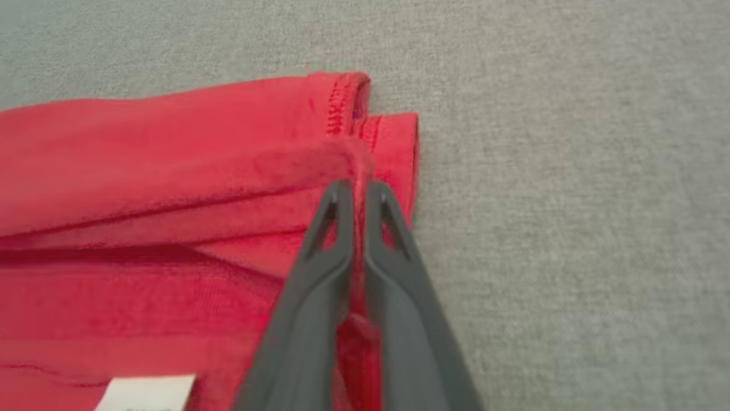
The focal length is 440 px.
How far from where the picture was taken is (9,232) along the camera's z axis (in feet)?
0.455

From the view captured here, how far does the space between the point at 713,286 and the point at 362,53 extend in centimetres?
14.2

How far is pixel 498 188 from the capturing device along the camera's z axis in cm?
13.6

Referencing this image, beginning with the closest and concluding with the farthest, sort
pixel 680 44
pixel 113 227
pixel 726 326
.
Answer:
pixel 726 326
pixel 113 227
pixel 680 44

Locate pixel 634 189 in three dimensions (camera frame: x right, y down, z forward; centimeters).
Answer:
(8.0, -0.5, 12.8)

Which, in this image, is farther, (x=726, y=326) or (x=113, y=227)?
(x=113, y=227)

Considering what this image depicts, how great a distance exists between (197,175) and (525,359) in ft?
0.340

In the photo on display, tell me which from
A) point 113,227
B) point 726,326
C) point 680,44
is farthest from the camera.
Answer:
point 680,44

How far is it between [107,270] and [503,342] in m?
0.118

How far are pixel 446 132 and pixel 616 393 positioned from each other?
0.089 meters

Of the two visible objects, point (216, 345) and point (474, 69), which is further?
point (474, 69)

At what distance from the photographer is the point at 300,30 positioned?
0.649ft

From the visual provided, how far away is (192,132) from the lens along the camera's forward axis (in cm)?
15.2

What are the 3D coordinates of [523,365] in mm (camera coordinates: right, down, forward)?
(39, 39, 111)

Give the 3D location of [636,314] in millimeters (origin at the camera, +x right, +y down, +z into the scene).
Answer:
(68, 27, 111)

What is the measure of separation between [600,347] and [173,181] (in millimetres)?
126

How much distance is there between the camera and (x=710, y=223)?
11.9 cm

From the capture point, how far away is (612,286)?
116 mm

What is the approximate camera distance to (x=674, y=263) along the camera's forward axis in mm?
116

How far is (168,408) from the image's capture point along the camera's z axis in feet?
0.349

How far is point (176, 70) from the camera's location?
198 mm

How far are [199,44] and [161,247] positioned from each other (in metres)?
0.118

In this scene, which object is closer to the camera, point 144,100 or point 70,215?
point 70,215
